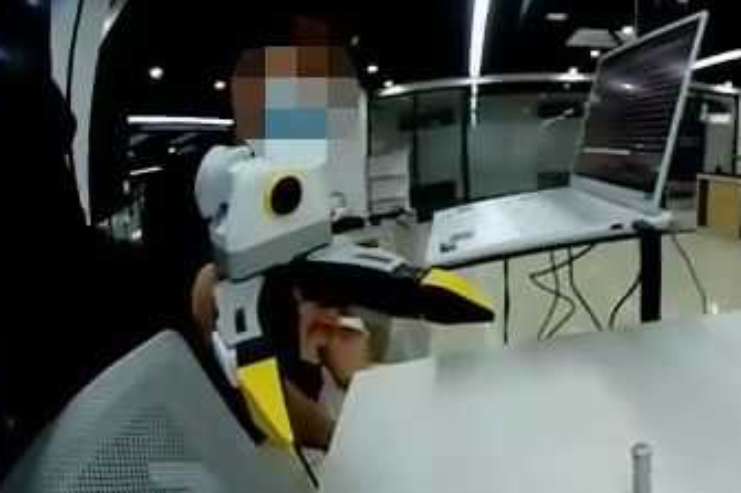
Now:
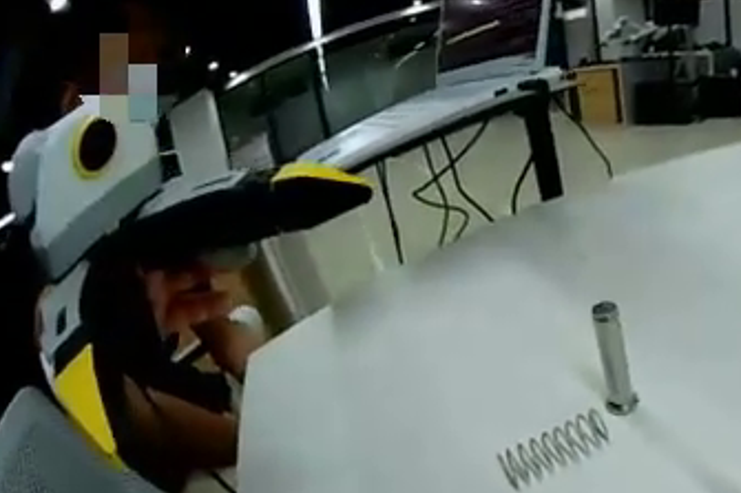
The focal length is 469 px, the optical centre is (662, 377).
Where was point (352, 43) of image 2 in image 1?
[506, 91]
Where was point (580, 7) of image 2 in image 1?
[725, 113]
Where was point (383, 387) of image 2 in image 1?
[464, 446]
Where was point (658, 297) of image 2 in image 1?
[699, 439]
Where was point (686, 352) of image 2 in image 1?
[704, 491]
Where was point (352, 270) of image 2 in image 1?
hidden
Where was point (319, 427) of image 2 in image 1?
[404, 458]
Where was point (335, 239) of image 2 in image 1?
hidden
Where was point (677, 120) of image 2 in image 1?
out of view
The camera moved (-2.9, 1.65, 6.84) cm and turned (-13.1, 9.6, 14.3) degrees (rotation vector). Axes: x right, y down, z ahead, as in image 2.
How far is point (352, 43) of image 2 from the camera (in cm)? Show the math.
In image 1: (506, 91)
Lens distortion: too large to triangulate
Depth ≈ 340.5 cm
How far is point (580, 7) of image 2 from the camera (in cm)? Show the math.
In image 1: (725, 113)
Lens distortion: too large to triangulate
Depth ≈ 438.9 cm
